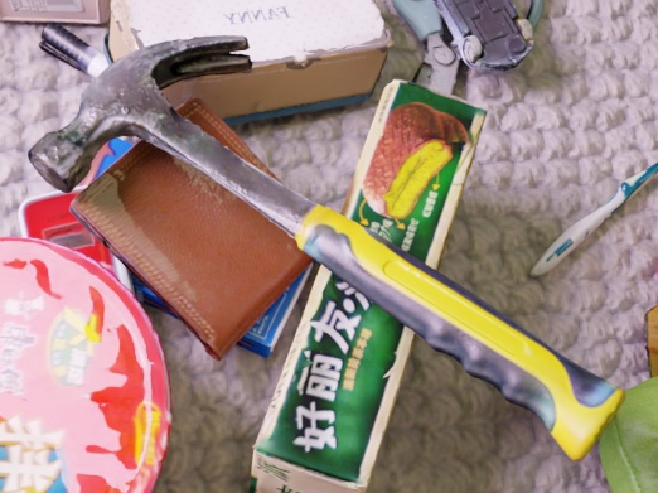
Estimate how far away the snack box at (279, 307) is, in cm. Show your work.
Edges: (97, 165), (295, 306)
Actual size ≈ 14.7 cm
Apparent size = √((295 - 97)² + (306 - 165)²) = 243 px
Focal length ≈ 1160 px
Distance = focal length × actual size / apparent size = 1160 × 14.7 / 243 = 70.2 cm
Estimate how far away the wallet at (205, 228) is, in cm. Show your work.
Edges: (134, 145), (282, 297)
Actual size ≈ 12.2 cm
Apparent size = √((282 - 134)² + (297 - 145)²) = 212 px
Distance = focal length × actual size / apparent size = 1160 × 12.2 / 212 = 66.8 cm
